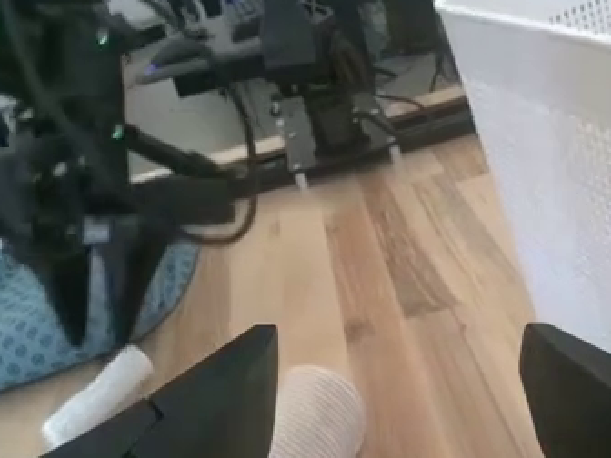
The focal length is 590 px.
Operator: in the picture how much farther away pixel (439, 306) is than pixel (511, 4)
(Unit: cm) A rough figure will do. Return JSON.
Robot: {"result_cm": 17}
Operator: in the picture how much farther away pixel (206, 311) is than pixel (391, 326)
(Unit: cm) A rough figure will do. Return JSON.
Robot: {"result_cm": 8}
Operator: in the picture how much farther away pixel (515, 140) is than pixel (573, 129)
(Unit: cm) A rough figure will do. Return JSON.
Robot: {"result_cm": 4}
Operator: Now find how far pixel (391, 326) is from pixel (439, 306). (Unit: cm) A rough figure will do. Return JSON.
Robot: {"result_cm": 4}
